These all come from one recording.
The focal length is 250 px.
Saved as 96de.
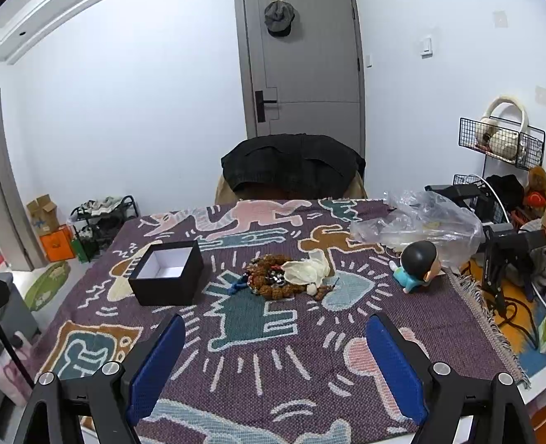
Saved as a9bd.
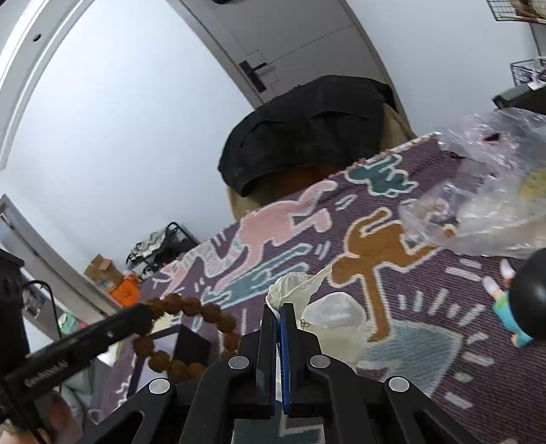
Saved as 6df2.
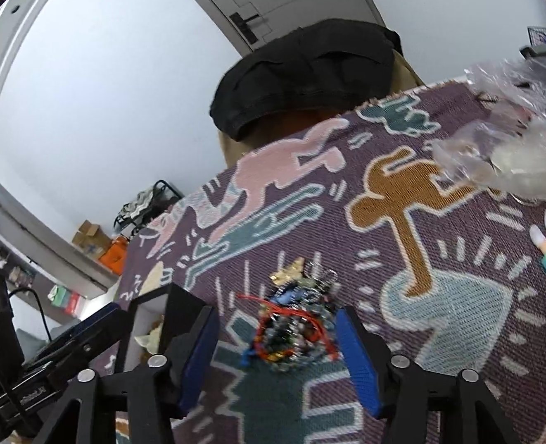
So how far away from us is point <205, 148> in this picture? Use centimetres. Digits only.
172.7
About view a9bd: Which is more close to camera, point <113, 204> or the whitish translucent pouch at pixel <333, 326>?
whitish translucent pouch at pixel <333, 326>
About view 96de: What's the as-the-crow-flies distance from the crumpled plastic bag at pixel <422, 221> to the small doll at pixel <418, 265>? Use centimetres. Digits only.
15.1
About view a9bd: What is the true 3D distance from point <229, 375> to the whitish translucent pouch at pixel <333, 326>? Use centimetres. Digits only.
9.9
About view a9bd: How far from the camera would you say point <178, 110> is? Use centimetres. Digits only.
150.3
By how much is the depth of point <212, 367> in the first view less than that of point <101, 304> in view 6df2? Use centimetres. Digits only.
209.4
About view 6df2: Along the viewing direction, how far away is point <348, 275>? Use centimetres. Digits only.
22.3
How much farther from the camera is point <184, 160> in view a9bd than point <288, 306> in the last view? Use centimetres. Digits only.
149.0
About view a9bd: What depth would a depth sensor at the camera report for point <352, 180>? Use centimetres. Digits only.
41.4
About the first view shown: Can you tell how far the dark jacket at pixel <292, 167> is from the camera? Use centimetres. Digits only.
86.6
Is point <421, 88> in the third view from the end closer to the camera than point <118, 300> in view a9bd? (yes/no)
Yes
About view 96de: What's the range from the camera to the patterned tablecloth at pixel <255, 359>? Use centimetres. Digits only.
29.0
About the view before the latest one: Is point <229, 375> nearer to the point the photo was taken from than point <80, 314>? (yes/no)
Yes
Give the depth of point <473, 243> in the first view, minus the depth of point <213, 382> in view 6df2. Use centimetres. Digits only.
10.2
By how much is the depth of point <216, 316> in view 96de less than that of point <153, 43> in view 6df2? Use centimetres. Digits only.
79.4
